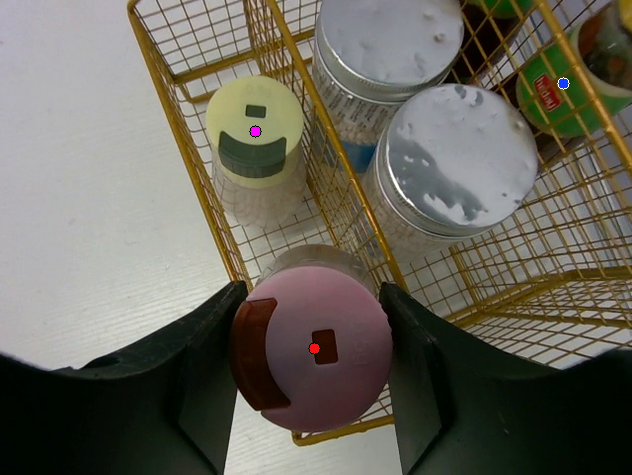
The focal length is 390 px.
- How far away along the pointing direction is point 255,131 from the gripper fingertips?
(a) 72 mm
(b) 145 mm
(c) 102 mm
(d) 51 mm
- a
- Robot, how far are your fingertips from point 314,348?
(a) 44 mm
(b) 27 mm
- a
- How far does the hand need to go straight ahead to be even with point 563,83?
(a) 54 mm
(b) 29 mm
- a
